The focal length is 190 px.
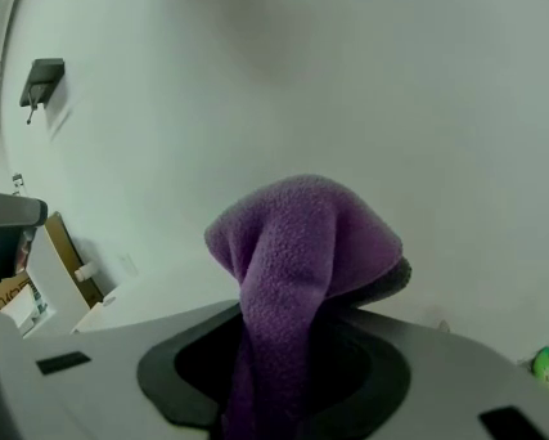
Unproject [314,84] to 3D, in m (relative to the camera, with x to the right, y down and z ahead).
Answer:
(0.042, -0.140, 0.172)

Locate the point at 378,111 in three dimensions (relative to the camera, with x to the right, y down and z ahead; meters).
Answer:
(0.105, -0.107, 0.164)

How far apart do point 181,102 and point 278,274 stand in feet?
0.885

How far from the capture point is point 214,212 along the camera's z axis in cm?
28.9

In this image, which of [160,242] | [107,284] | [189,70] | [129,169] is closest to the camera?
[189,70]

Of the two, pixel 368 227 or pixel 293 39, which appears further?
pixel 293 39

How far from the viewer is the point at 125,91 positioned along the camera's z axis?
0.246m

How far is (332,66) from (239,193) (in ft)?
0.618

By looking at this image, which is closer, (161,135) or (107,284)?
(161,135)

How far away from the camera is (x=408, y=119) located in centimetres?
15.7

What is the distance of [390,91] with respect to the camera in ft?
0.497

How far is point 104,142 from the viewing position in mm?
314

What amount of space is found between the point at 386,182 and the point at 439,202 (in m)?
0.068

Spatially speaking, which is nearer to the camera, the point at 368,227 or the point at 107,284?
the point at 368,227

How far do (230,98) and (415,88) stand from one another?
0.203 m

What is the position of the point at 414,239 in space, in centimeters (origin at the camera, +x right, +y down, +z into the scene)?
(17.0, 2.6, 20.7)

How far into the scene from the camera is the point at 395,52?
131 millimetres

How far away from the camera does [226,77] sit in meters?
0.194

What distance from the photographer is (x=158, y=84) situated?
22.3cm

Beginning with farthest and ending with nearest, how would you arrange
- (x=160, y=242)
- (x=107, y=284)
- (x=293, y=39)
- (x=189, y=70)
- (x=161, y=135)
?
1. (x=107, y=284)
2. (x=160, y=242)
3. (x=161, y=135)
4. (x=189, y=70)
5. (x=293, y=39)

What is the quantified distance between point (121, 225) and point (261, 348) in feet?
1.654

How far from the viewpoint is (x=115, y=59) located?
8.70 inches

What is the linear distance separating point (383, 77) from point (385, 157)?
3.20 inches
